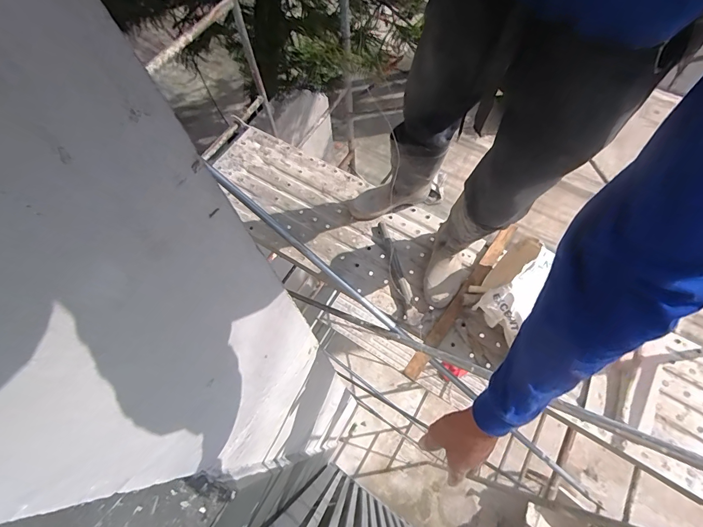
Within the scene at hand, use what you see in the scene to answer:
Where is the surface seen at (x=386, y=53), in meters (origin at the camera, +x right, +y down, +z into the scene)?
(0.174, -1.051, 1.872)

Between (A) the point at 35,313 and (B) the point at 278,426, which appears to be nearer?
(A) the point at 35,313

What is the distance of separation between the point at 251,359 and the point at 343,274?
1.540 feet

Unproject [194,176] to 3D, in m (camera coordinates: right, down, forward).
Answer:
(-0.152, -0.085, 0.362)

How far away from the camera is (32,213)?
25.2cm

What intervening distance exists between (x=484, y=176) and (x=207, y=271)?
1.657 ft

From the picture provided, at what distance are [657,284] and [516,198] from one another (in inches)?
15.25

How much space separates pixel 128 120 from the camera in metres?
0.276

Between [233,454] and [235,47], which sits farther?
[235,47]

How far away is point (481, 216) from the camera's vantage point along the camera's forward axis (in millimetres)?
706

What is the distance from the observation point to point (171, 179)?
339 millimetres

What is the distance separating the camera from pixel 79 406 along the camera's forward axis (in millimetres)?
395

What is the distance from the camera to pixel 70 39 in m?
0.223

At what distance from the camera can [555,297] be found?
1.202 ft

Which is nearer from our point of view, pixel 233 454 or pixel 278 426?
pixel 233 454

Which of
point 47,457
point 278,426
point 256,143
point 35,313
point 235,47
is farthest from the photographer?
point 235,47

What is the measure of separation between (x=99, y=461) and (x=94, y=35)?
494 mm

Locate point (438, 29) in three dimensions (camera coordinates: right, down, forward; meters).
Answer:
(0.143, -0.387, 0.620)

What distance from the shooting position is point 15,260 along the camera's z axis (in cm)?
25.9

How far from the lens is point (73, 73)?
9.13 inches

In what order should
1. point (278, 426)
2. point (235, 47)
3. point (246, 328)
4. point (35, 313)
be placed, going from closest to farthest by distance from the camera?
point (35, 313), point (246, 328), point (278, 426), point (235, 47)

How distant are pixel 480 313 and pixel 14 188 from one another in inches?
40.56

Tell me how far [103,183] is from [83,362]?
19.1 centimetres
